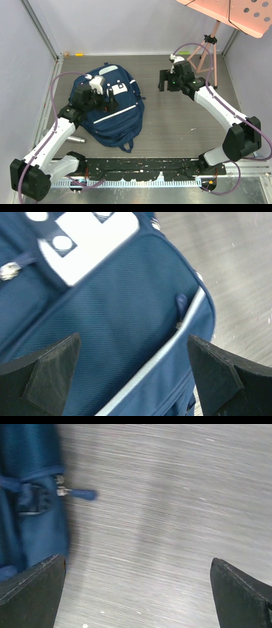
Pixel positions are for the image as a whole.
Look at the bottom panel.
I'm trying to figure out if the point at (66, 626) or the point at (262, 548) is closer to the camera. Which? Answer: The point at (262, 548)
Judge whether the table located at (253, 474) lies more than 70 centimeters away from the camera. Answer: Nope
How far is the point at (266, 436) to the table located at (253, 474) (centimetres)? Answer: About 4.1 centimeters
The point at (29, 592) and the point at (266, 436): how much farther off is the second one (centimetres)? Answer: About 18.5 centimeters
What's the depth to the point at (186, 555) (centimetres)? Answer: About 31.0 centimeters
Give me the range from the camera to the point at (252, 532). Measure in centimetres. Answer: About 29.4 centimeters
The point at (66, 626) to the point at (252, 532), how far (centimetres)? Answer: About 24.7 centimeters
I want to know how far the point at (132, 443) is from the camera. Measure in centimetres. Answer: About 32.0 centimeters
